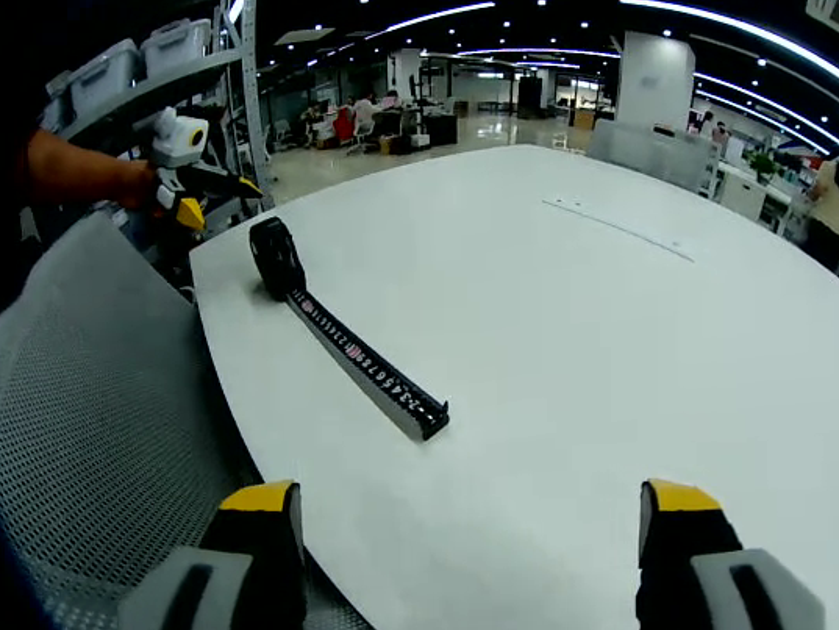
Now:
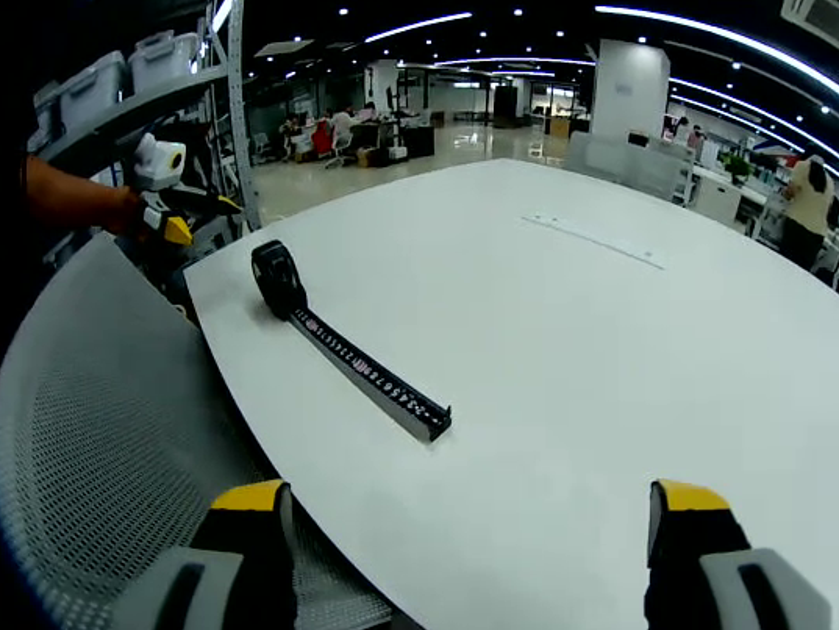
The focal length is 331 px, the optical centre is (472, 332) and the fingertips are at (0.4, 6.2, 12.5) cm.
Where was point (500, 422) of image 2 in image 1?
[504, 421]
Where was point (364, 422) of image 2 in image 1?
[355, 416]
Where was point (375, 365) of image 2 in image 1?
[369, 351]
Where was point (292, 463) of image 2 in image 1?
[273, 458]
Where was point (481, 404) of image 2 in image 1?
[484, 399]
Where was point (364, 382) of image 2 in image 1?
[356, 370]
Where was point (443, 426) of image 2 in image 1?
[439, 424]
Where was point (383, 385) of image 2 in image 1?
[376, 374]
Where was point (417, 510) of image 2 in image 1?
[403, 518]
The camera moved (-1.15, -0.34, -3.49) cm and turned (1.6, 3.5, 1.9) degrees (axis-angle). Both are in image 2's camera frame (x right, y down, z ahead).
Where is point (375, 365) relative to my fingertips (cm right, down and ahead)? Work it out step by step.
Match in image 1: (369, 351)
Lens distortion: small
Without the rotation = (369, 351) rotated by (-1.6, -3.5, -1.9) degrees = (347, 365)
Parallax in x = 347 - 375 = -28 px
Pixels from centre = 347 - 472 = -125 px
Depth = (focal length × move right - pixels from centre × move ahead) / parallax = (331 × (-1.15) - (-125) × (-3.49)) / (-28) = (-380.65 - 436.25) / (-28) = -816.9 / (-28) = 29.2 cm
Right of the camera ≈ -8.8 cm
Down from the camera ≈ 3.0 cm
From the fingertips = (right, down, depth) - fingertips = (-8.8, 3.0, 29.2) - (0.4, 6.2, 12.5) = (-9.2, -3.2, 16.7) cm
Between the fingers? no
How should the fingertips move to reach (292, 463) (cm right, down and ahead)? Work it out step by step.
Match in image 1: (273, 458)
Lens distortion: too large to triangulate
Estimated depth ≈ 22.3 cm
Right of the camera ≈ -14.5 cm
Down from the camera ≈ 10.5 cm
From the fingertips = (right, down, depth) - fingertips = (-14.5, 10.5, 22.3) - (0.4, 6.2, 12.5) = (-14.9, 4.3, 9.8) cm
Between the fingers? no
